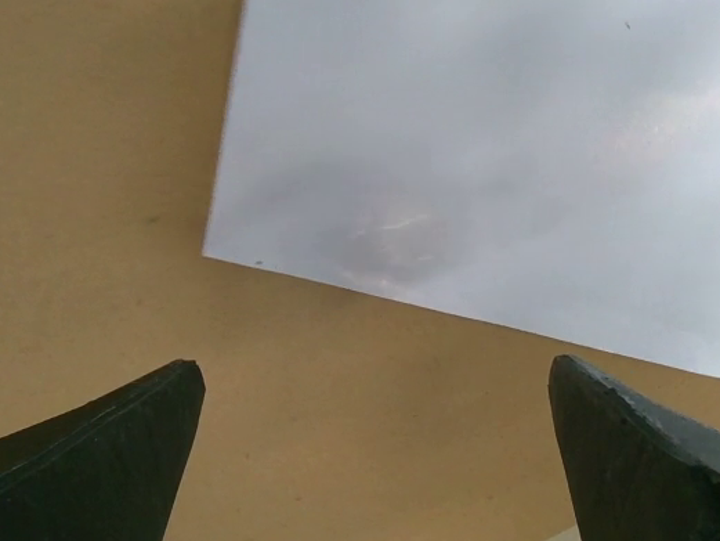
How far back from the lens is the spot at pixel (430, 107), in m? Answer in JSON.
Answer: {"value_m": 0.171}
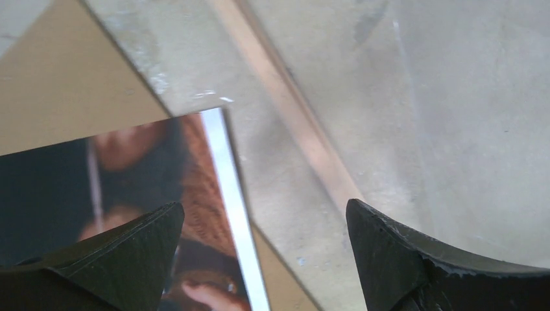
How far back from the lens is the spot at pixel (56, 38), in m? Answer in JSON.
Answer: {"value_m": 0.224}
